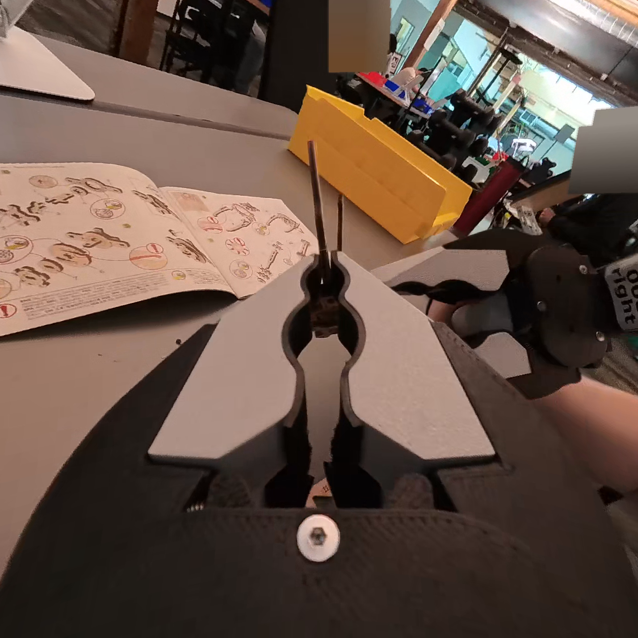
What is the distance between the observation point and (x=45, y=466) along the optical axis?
14.9 cm

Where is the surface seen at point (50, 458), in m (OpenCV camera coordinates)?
(-0.106, 0.054, 0.152)

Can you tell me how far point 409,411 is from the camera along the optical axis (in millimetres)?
74

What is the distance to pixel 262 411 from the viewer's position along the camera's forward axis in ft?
0.246

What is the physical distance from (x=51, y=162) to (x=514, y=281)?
13.42 inches

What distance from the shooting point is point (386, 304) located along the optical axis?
102mm

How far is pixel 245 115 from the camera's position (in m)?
0.614

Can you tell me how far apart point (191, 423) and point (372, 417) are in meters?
0.036

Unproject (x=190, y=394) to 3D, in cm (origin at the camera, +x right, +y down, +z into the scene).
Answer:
(-2.7, 1.5, 7.9)

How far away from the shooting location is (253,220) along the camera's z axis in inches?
14.42

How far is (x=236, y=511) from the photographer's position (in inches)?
2.22

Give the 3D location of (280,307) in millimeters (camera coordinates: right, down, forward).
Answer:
(-11, -4, 102)

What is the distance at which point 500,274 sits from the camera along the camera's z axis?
0.202 meters

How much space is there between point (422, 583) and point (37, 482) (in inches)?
6.10

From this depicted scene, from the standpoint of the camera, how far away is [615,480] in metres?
0.347

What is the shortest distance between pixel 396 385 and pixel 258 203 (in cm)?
35.7
